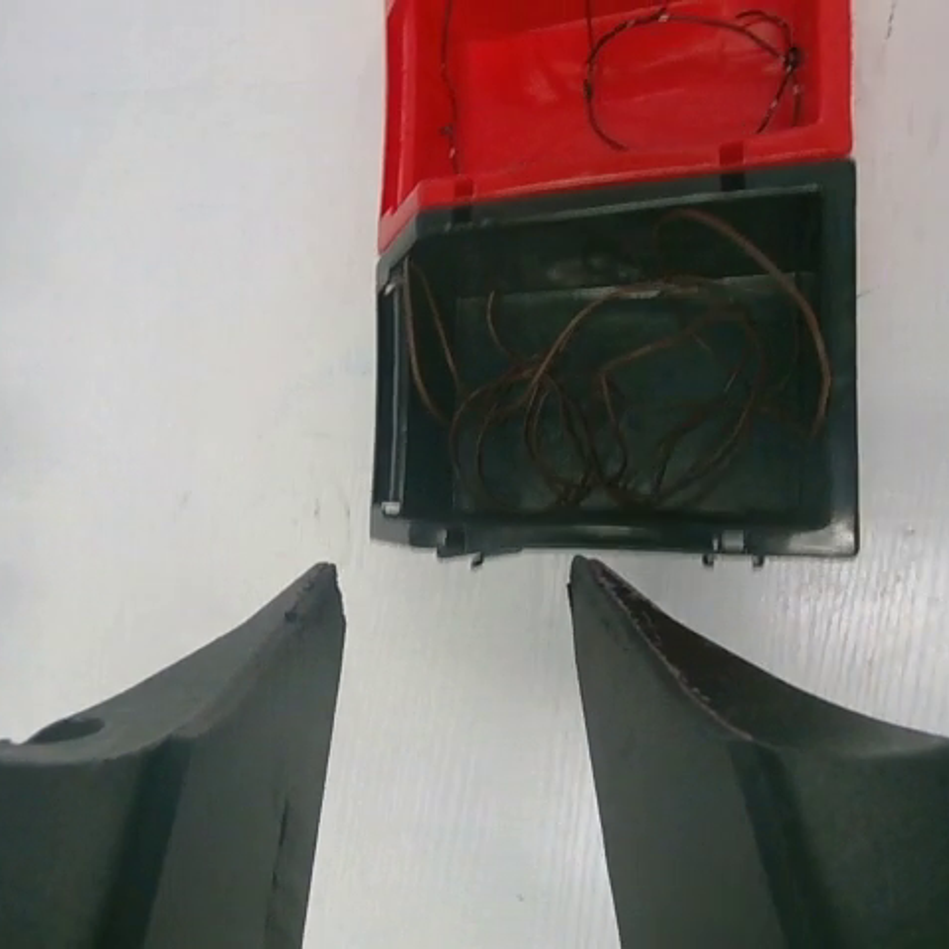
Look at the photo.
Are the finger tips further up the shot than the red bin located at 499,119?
no

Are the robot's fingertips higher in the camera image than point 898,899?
yes

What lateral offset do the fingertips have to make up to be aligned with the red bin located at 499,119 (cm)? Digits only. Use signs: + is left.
-1.7

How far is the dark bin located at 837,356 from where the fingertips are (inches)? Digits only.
5.7

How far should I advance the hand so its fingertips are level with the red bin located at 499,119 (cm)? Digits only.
26.2

